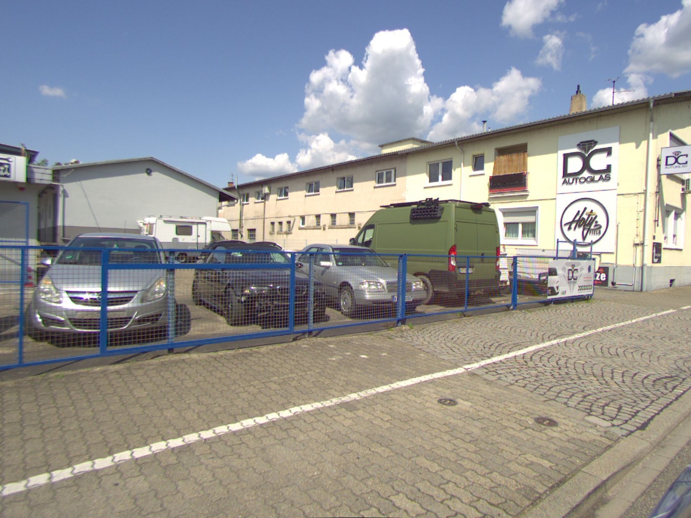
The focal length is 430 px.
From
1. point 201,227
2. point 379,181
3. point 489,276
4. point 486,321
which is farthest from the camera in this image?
point 379,181

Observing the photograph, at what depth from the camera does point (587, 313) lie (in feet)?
32.7

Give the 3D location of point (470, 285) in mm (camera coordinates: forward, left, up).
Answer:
(8905, -2610, -531)

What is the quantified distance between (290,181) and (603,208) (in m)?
25.2

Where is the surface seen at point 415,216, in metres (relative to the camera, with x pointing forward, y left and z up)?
(10.94, -1.80, 1.06)

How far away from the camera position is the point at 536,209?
66.4 feet

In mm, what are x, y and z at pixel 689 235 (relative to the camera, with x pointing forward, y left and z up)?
(19522, -16047, 1046)

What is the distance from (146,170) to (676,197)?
32.2m

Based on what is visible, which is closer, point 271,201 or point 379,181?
point 379,181

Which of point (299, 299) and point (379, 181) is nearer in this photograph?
point (299, 299)

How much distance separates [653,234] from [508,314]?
36.8 feet

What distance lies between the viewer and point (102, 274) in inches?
223

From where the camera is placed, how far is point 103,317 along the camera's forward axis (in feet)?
15.3

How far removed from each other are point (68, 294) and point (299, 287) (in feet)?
10.3

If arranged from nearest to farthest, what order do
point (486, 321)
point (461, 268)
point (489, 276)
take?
point (486, 321)
point (489, 276)
point (461, 268)

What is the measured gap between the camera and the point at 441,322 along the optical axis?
27.0ft

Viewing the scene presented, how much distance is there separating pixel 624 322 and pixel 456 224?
3.97 metres

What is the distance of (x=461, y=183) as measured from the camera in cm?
2329

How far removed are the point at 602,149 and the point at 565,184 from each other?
2018 millimetres

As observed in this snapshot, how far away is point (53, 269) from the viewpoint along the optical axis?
19.2ft

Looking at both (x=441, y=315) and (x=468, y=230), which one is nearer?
(x=441, y=315)

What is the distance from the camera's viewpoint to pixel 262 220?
40926 millimetres

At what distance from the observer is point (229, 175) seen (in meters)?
58.1
